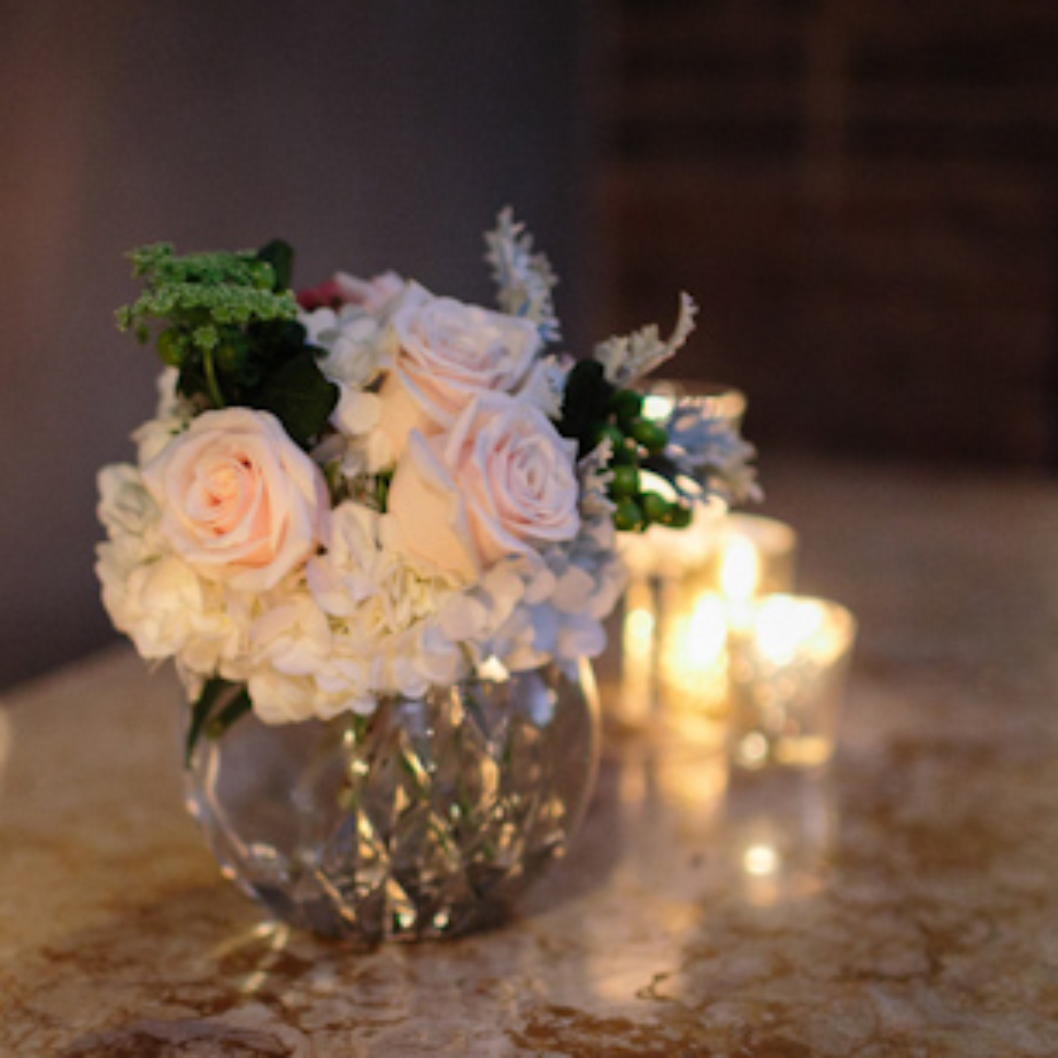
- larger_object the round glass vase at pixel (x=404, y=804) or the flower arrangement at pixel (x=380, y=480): the flower arrangement
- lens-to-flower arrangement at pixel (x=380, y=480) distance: 36.6 inches
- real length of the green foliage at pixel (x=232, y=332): 3.3 inches
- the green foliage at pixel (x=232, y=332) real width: 2.3 inches
